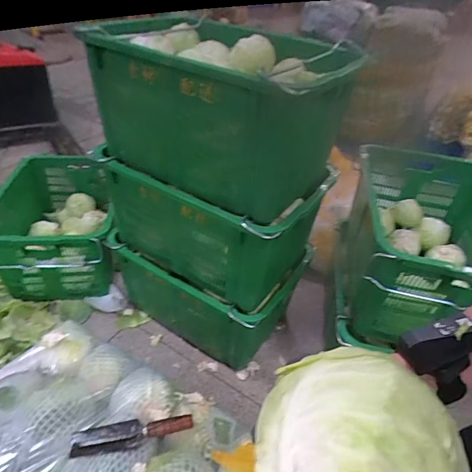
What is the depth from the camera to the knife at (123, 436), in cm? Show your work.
Edge pixels: (71, 447), (193, 421)
Physical size across the line of sight ≈ 26.4 cm
Size in the image = √((193 - 71)² + (447 - 421)²) = 125 px
Focal length ≈ 360 px
Distance from the camera = focal length · physical size / size in the image = 360 · 26.4 / 125 = 76.0 cm
